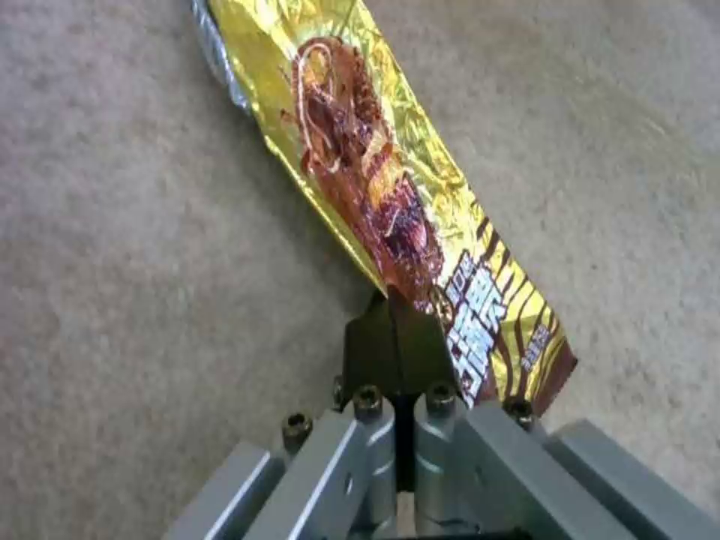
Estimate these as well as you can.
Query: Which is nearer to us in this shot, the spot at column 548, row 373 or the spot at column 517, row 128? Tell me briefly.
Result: Going with the spot at column 548, row 373.
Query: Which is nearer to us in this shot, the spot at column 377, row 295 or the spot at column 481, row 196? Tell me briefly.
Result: Going with the spot at column 377, row 295.
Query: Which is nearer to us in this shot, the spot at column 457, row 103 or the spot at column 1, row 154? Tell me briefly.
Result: Going with the spot at column 1, row 154.
